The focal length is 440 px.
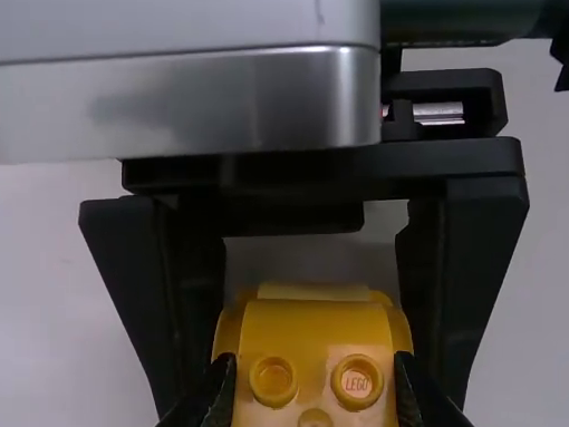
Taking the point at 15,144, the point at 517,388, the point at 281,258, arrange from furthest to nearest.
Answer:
the point at 281,258, the point at 517,388, the point at 15,144

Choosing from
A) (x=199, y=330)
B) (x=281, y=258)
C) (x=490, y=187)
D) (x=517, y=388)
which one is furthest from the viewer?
(x=281, y=258)

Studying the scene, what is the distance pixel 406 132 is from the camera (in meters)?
0.099

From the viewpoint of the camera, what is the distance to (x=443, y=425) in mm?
61

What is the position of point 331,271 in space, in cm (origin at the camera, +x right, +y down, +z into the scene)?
(1.8, 2.2, 16.7)

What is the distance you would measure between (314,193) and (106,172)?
0.126 m

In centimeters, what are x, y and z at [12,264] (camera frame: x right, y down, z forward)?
(-10.5, 2.0, 17.3)

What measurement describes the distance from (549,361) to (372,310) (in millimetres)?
91

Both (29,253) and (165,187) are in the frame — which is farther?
(29,253)

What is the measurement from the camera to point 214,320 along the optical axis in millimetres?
136

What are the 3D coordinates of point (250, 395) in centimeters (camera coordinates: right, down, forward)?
(-0.7, 3.6, 8.5)

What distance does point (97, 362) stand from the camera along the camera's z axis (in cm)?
15.0

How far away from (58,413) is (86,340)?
24 mm

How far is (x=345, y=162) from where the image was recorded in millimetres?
97

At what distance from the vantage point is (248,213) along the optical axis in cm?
14.6

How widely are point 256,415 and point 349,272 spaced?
0.091 m

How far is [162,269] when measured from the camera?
0.102 metres

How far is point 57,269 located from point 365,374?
13.5cm

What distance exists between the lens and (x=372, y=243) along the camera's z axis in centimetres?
17.3

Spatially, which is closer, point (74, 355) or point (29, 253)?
point (74, 355)

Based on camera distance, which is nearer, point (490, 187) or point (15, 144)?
point (15, 144)

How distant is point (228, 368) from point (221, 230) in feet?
0.231

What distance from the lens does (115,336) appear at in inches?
6.10
